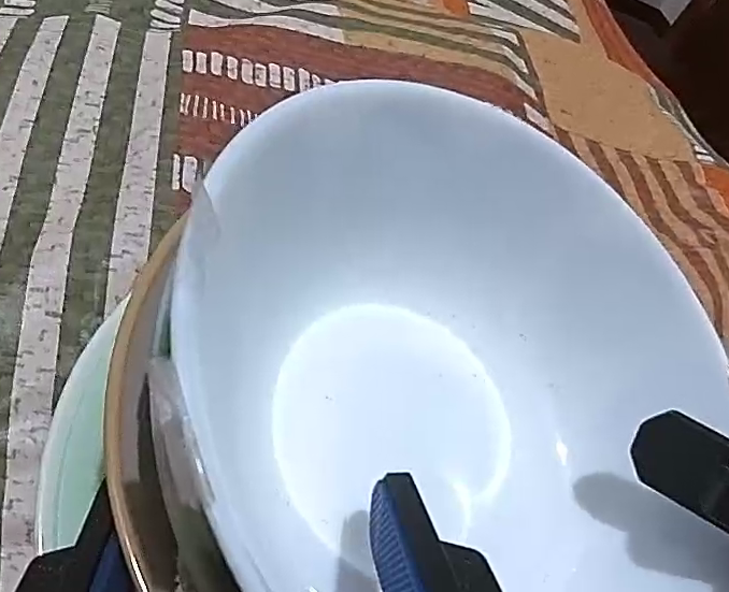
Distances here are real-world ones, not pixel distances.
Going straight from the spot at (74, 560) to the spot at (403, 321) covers 10.2 centimeters.
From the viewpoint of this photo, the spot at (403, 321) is 16.5 centimeters away.
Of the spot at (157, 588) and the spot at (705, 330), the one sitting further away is the spot at (705, 330).
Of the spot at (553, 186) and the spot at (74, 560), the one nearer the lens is the spot at (74, 560).
